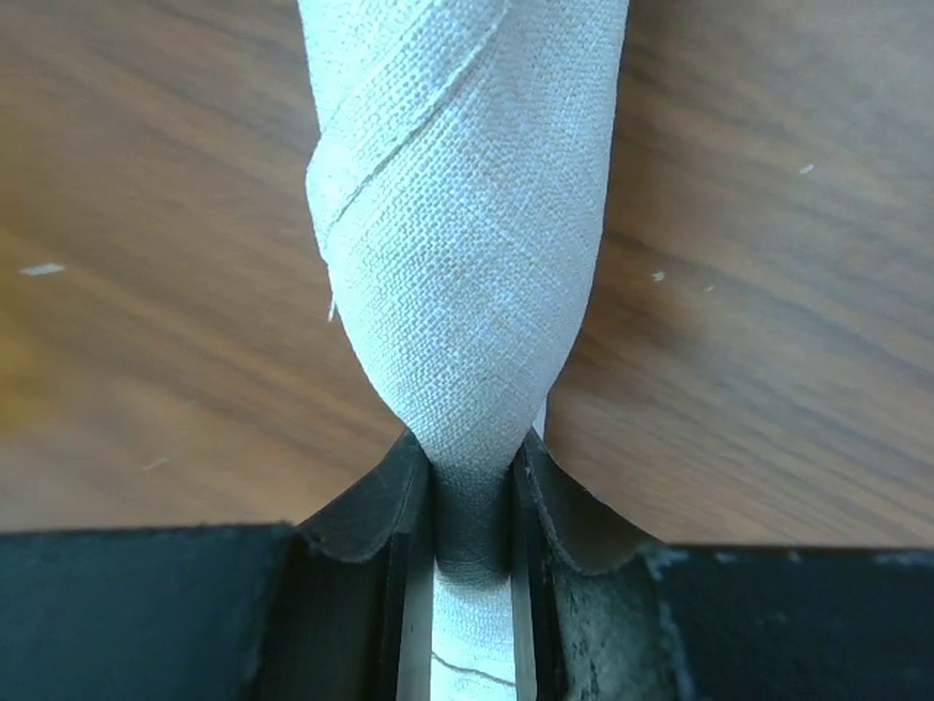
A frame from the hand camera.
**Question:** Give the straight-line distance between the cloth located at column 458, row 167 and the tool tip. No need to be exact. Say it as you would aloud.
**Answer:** eight centimetres

